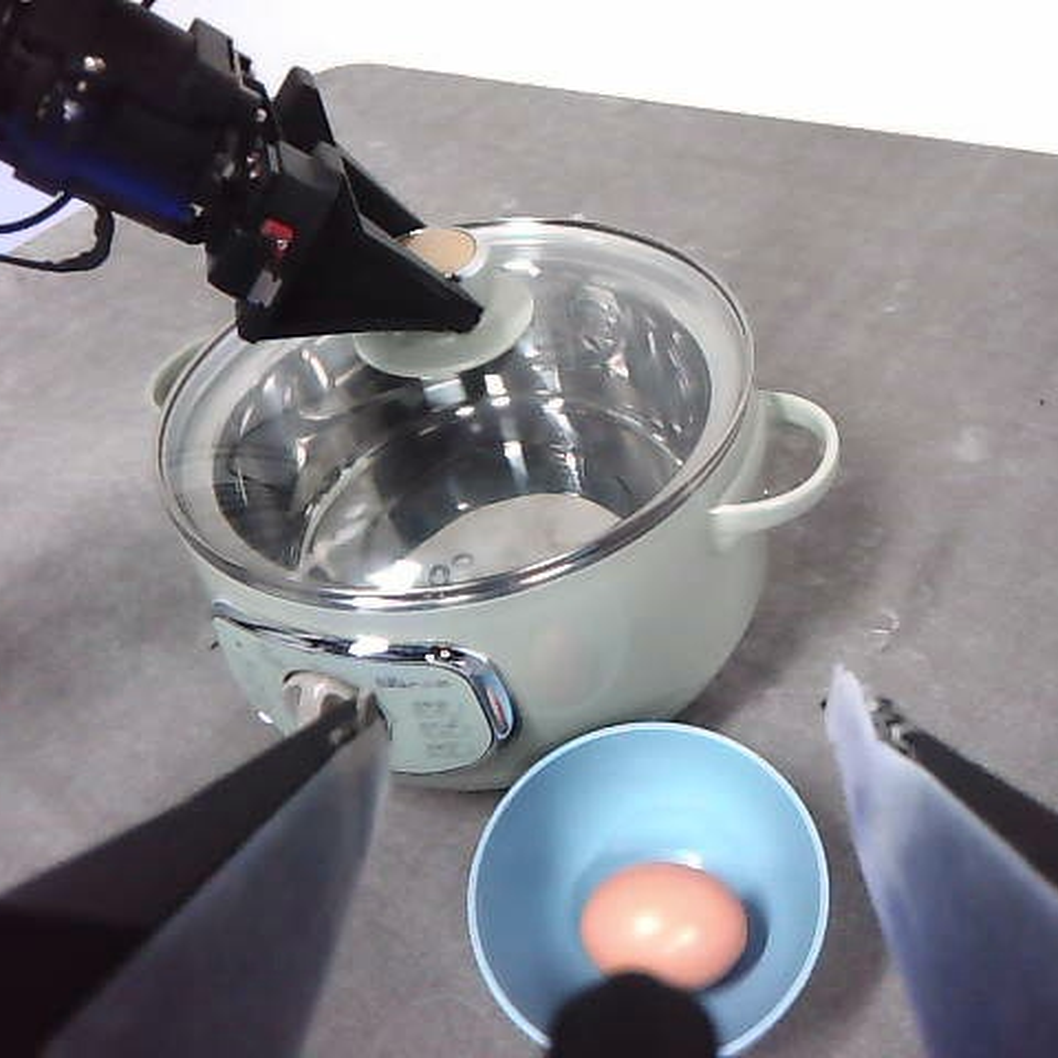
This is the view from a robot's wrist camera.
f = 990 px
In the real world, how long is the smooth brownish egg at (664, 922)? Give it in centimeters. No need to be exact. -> 6 centimeters
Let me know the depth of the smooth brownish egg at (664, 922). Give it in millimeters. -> 342 millimeters
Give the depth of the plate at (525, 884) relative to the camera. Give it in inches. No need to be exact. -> 14 inches
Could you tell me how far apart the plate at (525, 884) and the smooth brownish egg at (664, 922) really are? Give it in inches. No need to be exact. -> 2 inches
